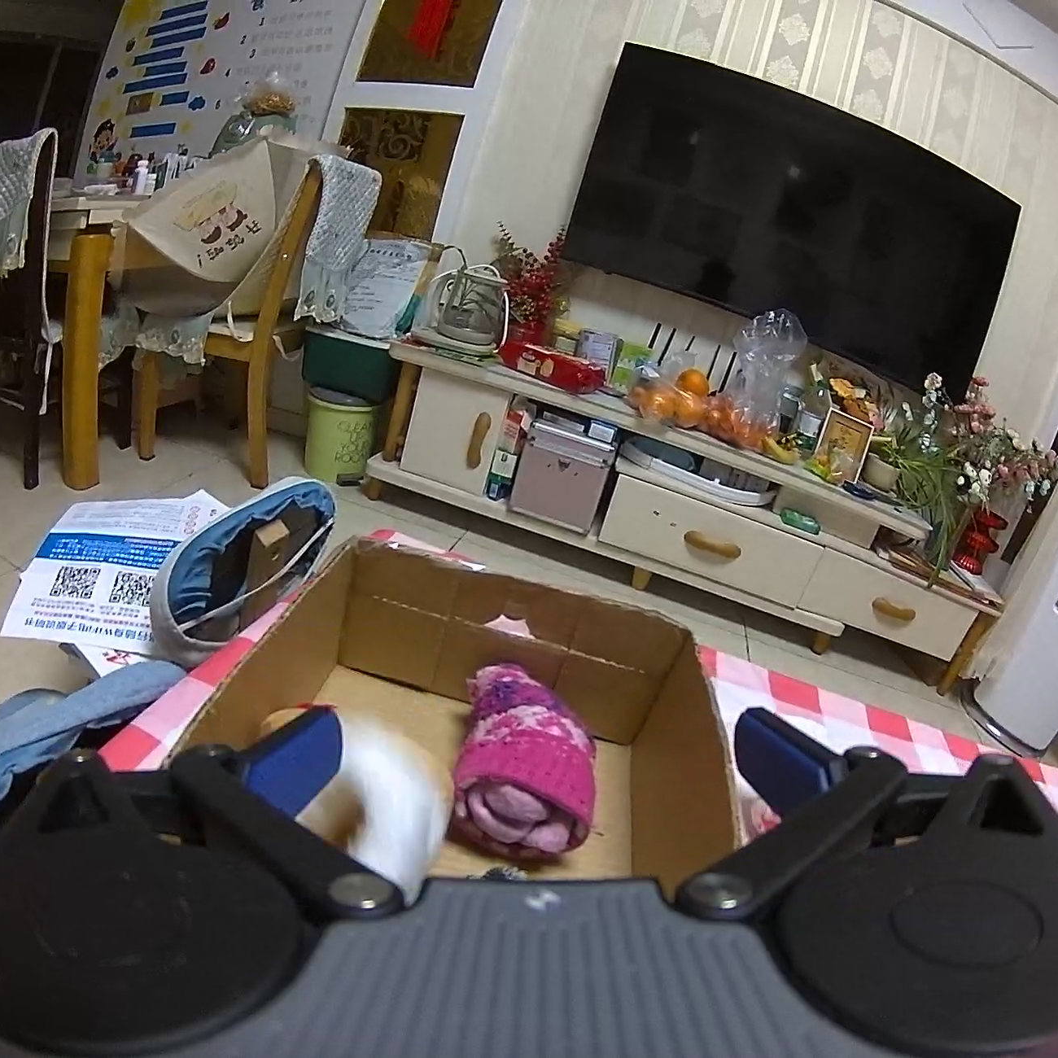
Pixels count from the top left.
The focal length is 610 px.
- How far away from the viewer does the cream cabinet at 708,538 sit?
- Around 1310 millimetres
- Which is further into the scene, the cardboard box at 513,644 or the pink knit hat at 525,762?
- The cardboard box
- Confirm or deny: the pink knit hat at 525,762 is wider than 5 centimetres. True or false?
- True
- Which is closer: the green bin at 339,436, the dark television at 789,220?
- The dark television
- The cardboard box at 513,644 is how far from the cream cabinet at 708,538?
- Around 1052 millimetres
